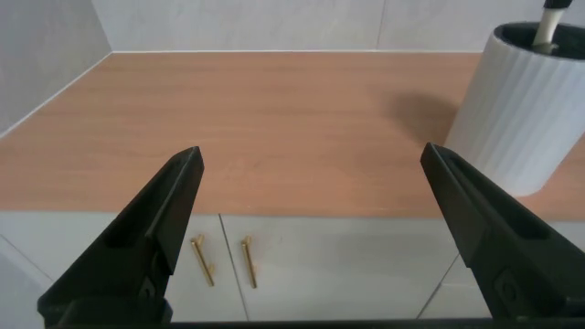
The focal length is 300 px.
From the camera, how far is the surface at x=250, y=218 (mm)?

429 mm

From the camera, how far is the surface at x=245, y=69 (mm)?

772 mm

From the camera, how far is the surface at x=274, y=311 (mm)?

719 mm

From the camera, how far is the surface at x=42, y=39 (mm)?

642 mm

